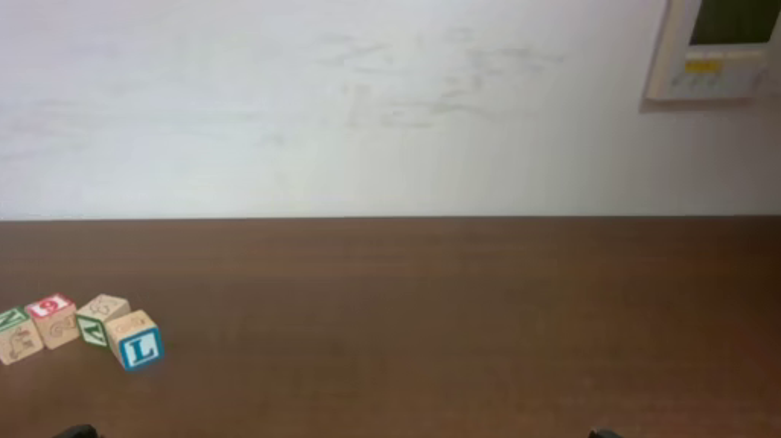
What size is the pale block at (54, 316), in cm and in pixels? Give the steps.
Physical size ≈ 4.0 cm
Edge pixels: (46, 298), (66, 341)
Apparent size = √((66 - 46)² + (341 - 298)²) = 47 px
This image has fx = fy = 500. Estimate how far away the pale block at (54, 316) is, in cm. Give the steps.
Distance = focal length × physical size / apparent size = 500 × 4.0 / 47 = 42.6 cm
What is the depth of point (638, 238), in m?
0.573
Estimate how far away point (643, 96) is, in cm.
56.2
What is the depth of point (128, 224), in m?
0.637
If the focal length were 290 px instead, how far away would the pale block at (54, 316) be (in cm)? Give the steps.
Distance = focal length × physical size / apparent size = 290 × 4.0 / 47 = 24.7 cm
